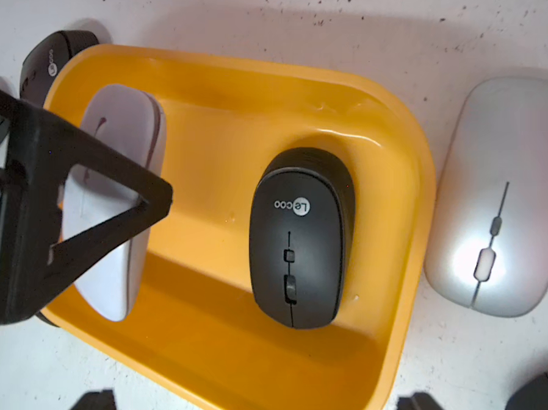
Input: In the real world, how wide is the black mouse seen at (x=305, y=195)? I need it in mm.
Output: ~60 mm.
